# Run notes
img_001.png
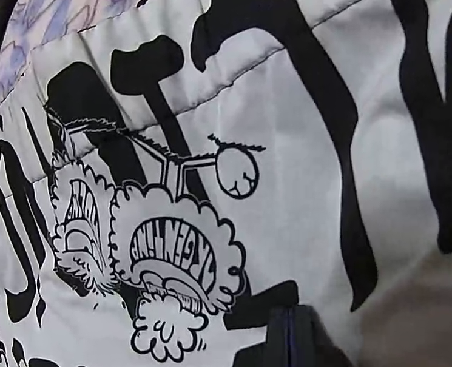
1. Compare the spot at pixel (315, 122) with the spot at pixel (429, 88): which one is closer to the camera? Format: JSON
{"answer": "spot at pixel (429, 88)"}
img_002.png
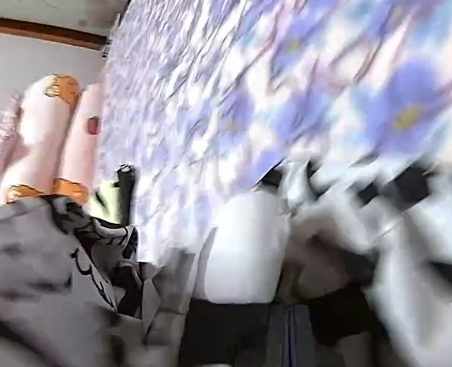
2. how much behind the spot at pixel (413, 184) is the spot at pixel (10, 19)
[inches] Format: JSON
{"answer_in": 73.7}
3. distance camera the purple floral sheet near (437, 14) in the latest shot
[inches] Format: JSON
{"answer_in": 6.1}
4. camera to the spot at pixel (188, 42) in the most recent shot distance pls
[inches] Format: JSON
{"answer_in": 20.6}
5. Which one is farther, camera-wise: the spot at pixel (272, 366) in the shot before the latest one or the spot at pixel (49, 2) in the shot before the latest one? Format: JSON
{"answer": "spot at pixel (49, 2) in the shot before the latest one"}
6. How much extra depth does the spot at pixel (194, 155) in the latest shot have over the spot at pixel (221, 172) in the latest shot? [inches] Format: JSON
{"answer_in": 2.6}
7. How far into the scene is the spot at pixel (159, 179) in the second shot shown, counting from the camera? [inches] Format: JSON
{"answer_in": 20.4}
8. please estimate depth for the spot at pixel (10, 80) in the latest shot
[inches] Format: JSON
{"answer_in": 77.9}
